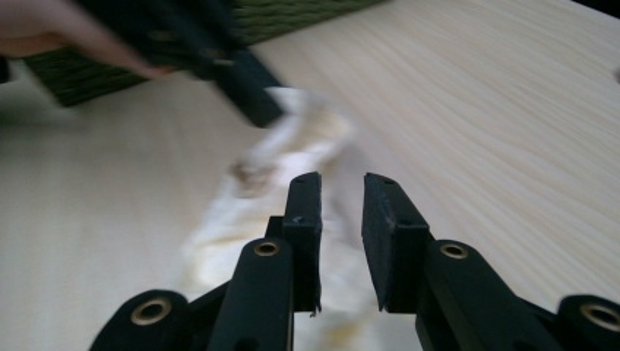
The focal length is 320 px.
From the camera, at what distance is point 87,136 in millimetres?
263

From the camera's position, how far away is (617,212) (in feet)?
0.643

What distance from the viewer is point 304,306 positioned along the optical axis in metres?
0.077

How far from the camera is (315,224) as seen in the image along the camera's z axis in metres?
0.073

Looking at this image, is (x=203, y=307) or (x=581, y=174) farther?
(x=581, y=174)

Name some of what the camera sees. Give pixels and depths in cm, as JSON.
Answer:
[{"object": "basket", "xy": [293, 16], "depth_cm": 34.2}, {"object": "blurred cloth", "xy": [293, 146], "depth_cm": 16.6}]

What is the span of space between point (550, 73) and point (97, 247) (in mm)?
380

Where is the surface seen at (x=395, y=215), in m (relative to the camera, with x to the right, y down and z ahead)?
(0.020, 0.010, 0.075)

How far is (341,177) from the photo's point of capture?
222mm

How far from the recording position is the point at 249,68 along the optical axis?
164 mm

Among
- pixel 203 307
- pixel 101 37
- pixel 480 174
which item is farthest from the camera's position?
pixel 480 174

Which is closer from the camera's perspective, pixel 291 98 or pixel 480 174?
pixel 291 98

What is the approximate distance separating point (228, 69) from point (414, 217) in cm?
12.2

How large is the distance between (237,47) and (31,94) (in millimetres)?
271

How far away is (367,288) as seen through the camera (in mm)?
176

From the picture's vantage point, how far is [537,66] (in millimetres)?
284

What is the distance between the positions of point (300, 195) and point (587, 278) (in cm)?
18.4

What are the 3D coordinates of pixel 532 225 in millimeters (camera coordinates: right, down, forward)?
(137, 31, 193)
